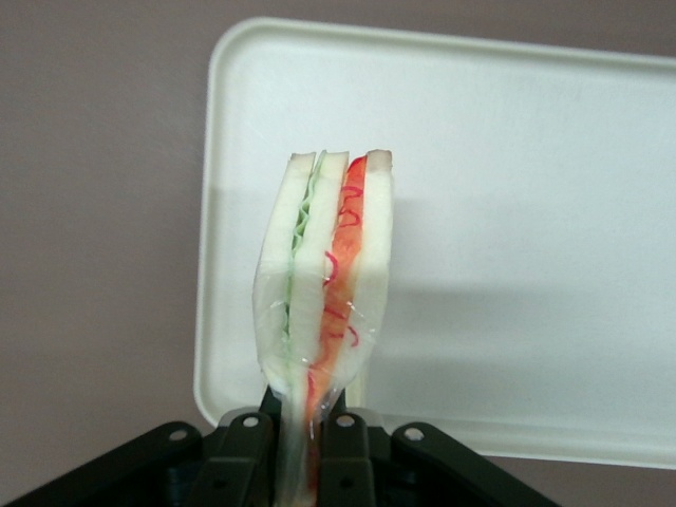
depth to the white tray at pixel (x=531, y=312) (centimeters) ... 28
